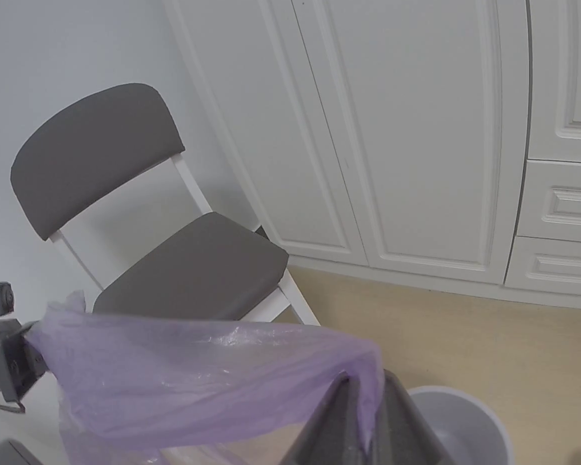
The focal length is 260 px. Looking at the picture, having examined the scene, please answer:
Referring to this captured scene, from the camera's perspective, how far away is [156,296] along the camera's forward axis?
43.1 centimetres

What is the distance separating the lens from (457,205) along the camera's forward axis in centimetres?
47.7

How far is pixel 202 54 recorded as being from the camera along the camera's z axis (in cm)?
61.2

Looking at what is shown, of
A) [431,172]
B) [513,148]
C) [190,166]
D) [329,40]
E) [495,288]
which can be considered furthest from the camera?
[190,166]

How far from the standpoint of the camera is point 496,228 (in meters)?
0.45

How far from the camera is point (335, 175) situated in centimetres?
62.5

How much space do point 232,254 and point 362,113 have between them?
1.190ft

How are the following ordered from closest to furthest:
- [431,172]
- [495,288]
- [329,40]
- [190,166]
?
1. [329,40]
2. [431,172]
3. [495,288]
4. [190,166]

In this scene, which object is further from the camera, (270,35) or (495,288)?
(495,288)

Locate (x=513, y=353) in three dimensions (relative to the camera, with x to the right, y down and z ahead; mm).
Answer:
(528, 306, 443)

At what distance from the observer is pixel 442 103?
373 mm

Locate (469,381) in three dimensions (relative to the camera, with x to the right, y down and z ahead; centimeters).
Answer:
(40.0, 35.8, 45.9)

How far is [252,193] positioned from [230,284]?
53.1 cm

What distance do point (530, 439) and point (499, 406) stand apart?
10.4 cm

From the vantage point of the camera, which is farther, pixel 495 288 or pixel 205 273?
pixel 495 288

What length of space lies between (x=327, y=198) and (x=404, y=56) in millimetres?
401

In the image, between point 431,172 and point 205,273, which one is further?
point 431,172

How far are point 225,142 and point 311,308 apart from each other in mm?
592

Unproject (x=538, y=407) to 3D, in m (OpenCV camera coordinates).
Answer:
(0.509, 0.395, 0.324)

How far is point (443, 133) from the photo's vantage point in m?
0.41

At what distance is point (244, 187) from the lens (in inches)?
34.51

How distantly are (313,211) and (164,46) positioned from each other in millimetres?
811

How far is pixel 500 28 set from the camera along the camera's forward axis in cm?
24.0
